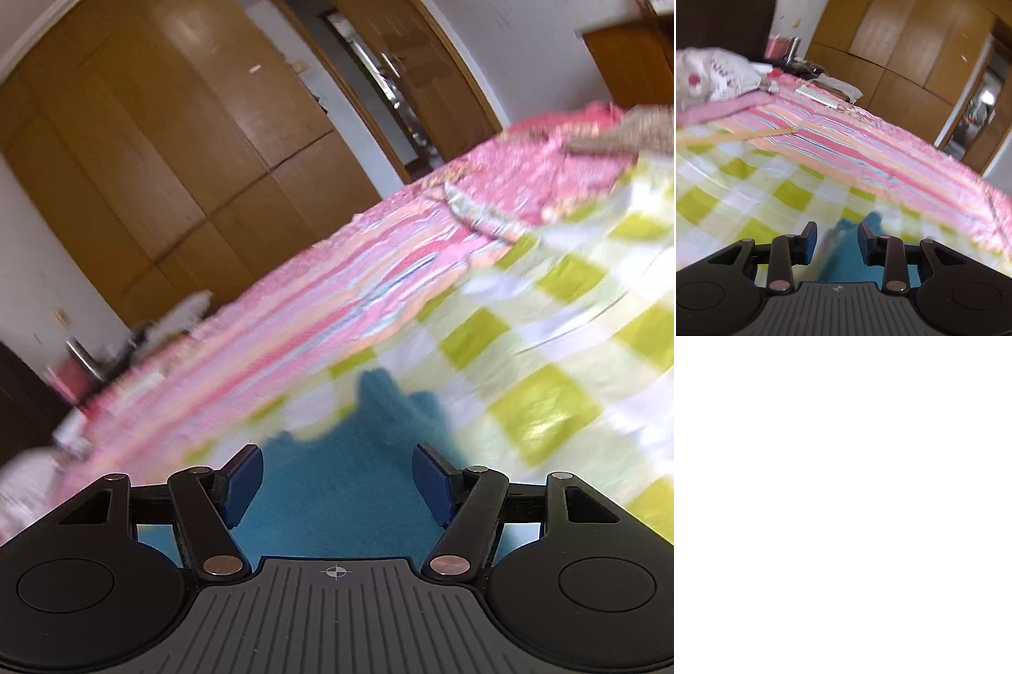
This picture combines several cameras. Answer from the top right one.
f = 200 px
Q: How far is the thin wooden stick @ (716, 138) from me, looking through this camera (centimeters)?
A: 36 centimeters.
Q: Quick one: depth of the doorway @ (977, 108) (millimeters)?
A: It's 3402 millimeters away.
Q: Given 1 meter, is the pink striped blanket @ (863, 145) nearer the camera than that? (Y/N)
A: Y
